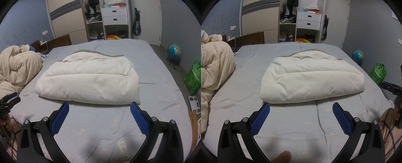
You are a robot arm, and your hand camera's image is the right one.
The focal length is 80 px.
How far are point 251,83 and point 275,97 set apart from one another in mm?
232

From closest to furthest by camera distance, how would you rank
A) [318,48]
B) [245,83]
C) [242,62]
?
[245,83] → [242,62] → [318,48]

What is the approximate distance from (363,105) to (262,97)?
478 mm

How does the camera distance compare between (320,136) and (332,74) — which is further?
(332,74)

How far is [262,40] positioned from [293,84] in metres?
1.10

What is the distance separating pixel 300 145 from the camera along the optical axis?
17.8cm

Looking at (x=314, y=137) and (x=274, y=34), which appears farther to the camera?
(x=274, y=34)

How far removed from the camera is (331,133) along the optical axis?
20.9cm

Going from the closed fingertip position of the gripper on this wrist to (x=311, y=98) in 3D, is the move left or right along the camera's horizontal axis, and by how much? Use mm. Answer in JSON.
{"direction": "right", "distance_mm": 38}

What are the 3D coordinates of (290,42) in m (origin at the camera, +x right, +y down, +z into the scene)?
(-0.154, -0.567, 0.992)

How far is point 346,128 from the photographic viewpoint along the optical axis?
63 mm

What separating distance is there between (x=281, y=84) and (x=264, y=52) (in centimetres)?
65.9

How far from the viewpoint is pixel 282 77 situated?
11.00 inches

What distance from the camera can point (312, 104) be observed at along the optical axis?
30.1cm

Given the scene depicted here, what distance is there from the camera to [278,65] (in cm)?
32.3

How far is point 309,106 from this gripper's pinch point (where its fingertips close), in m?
0.18

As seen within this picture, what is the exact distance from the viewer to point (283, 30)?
159.8 cm

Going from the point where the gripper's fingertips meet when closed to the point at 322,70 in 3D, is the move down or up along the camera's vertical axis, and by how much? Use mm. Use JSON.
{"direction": "up", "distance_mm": 84}

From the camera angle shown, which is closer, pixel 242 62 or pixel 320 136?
pixel 320 136

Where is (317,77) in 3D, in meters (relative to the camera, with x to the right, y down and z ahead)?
(0.061, -0.017, 0.282)

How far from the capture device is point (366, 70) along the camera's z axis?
51.00 inches

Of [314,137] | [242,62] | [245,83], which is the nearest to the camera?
[314,137]

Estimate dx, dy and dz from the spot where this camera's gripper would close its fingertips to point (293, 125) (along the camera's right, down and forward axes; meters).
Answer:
(-0.027, 0.112, 0.100)

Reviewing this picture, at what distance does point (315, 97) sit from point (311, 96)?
2.2 centimetres

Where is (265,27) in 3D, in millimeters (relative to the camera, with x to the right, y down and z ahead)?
(-734, -1124, 1142)

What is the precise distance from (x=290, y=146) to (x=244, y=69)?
59.7cm

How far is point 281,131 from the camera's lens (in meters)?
0.21
